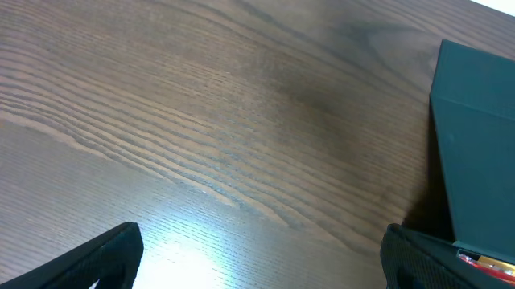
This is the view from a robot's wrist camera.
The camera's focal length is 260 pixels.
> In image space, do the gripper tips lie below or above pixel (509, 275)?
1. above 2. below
1
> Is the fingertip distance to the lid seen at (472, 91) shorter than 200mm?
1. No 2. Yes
1
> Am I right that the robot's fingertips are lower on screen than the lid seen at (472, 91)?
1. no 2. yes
2
